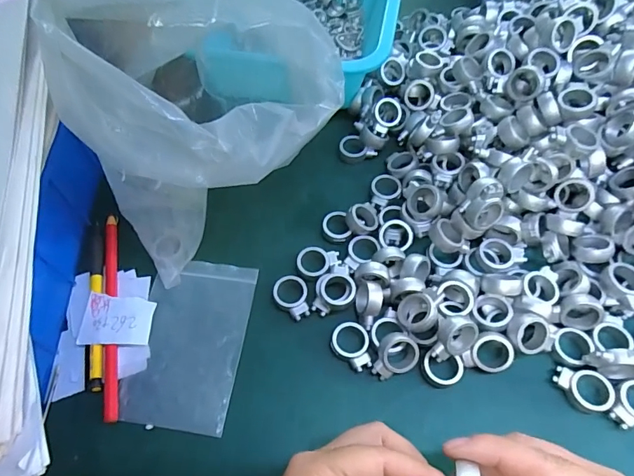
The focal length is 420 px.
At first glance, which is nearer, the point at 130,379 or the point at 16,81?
the point at 16,81

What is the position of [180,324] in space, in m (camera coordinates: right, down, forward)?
(-0.102, 0.065, 0.306)

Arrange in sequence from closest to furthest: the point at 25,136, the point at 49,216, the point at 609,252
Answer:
1. the point at 25,136
2. the point at 49,216
3. the point at 609,252

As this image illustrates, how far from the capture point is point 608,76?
345 millimetres

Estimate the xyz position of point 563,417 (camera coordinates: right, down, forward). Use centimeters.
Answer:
(16.0, 11.7, 28.5)

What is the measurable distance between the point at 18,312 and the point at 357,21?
0.43 metres

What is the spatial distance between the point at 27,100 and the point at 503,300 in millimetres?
333

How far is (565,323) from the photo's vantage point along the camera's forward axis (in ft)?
1.01

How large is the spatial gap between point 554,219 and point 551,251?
0.03m

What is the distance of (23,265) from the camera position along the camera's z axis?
0.681 ft

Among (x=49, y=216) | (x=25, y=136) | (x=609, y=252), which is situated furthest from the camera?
(x=609, y=252)

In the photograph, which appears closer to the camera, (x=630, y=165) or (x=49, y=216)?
(x=49, y=216)

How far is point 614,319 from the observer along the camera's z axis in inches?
12.24

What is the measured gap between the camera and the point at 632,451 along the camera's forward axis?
0.914ft

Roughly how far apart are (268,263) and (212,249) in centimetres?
4.7

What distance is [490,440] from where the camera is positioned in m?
0.21

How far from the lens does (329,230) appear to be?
344 millimetres

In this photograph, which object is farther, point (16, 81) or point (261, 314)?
point (261, 314)

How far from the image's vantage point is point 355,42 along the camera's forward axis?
1.488 feet

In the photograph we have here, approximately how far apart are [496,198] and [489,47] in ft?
0.50

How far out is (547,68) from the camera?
361mm

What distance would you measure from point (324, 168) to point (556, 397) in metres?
0.24

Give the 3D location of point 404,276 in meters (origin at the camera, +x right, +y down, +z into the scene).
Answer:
(0.063, 0.029, 0.315)
